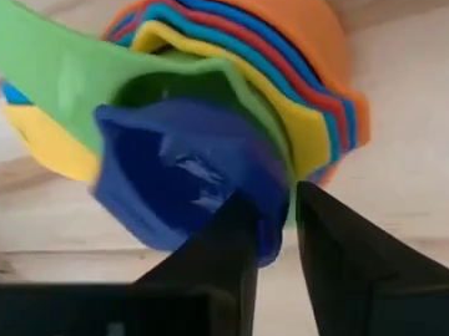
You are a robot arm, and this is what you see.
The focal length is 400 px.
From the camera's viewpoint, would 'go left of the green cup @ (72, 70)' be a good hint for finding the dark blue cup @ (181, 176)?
No.
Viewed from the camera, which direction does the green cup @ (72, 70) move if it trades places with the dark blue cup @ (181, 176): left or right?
Right.
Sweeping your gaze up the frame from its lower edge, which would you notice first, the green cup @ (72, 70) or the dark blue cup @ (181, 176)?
The dark blue cup.
